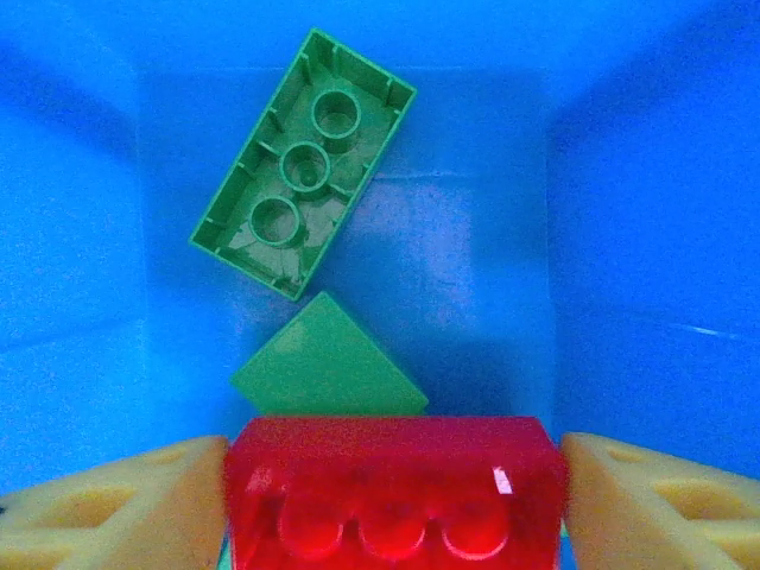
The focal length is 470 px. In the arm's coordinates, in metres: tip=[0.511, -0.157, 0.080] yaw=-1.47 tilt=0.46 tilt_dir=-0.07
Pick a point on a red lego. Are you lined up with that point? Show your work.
Red lego: at (330, 493)
Going straight down, the gripper lands at: (392, 461)
Gap right in the picture: about -0.012 m
Gap up in the picture: about -0.002 m
Picture right, in the arm's axes = (cos(yaw), sin(yaw)) = (cos(-1.47), sin(-1.47)) = (0.101, -0.995)
Picture up, in the arm's axes = (-sin(yaw), cos(yaw)) = (0.995, 0.101)
Move = gap right * picture right + gap up * picture up = -0.012 * (0.101, -0.995) + (-0.002) * (0.995, 0.101) = (-0.003, 0.012) m
Goal = tip + move = (0.511, -0.157) + (-0.003, 0.012) = (0.508, -0.145) m
Length of the move = sqrt((-0.003)^2 + 0.012^2) = 0.012 m
Lined up (within 0.02 m)? 0.012 < 0.02, so yes
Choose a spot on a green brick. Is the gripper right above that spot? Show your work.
Green brick: at (299, 175)
Going straight down, the gripper lands at: (392, 461)
Gap right in the picture: about -0.023 m
Gap up in the picture: about 0.068 m
Picture right, in the arm's axes = (cos(yaw), sin(yaw)) = (cos(-1.47), sin(-1.47)) = (0.101, -0.995)
Picture up, in the arm's axes = (-sin(yaw), cos(yaw)) = (0.995, 0.101)
Move = gap right * picture right + gap up * picture up = -0.023 * (0.101, -0.995) + 0.068 * (0.995, 0.101) = (0.065, 0.030) m
Goal = tip + move = (0.511, -0.157) + (0.065, 0.030) = (0.576, -0.127) m
Length of the move = sqrt(0.065^2 + 0.030^2) = 0.072 m
Lined up (within 0.02 m)? 0.072 >= 0.02, so no
